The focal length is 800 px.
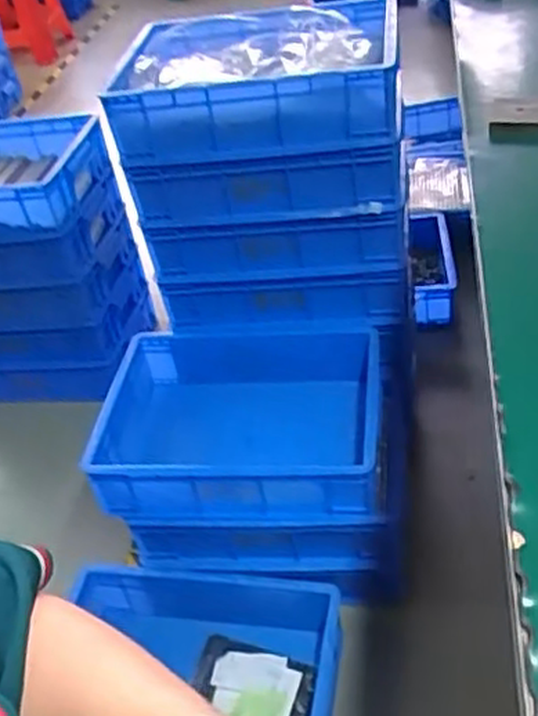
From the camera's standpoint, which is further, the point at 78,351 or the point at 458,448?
the point at 78,351

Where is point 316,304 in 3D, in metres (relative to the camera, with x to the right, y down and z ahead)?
(0.073, -0.083, 1.238)

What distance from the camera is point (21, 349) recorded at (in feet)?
5.295

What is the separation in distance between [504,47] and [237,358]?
633mm

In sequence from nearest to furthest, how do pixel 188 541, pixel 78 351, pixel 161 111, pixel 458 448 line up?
pixel 161 111, pixel 188 541, pixel 458 448, pixel 78 351

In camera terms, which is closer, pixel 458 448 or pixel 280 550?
pixel 280 550

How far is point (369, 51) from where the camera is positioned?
107.5 centimetres

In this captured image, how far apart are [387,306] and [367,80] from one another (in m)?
0.361

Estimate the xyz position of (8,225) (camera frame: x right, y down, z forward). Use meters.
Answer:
(-0.467, -0.237, 1.428)

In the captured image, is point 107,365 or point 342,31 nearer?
point 342,31

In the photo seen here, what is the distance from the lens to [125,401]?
48.52 inches

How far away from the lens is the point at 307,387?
130.0cm

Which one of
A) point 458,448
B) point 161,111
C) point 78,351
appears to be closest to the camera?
point 161,111

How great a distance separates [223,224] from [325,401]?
0.336 m

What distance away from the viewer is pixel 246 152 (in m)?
1.100

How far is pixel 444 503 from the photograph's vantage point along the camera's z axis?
1452 mm

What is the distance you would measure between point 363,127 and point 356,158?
0.161 ft

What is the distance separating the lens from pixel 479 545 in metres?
1.398

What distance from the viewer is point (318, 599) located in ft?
3.823

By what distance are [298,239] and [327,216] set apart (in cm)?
6.0

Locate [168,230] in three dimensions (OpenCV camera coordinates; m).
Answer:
(-0.152, -0.193, 1.194)

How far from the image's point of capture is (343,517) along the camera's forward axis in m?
1.103

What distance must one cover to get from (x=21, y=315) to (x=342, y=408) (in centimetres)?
68.5
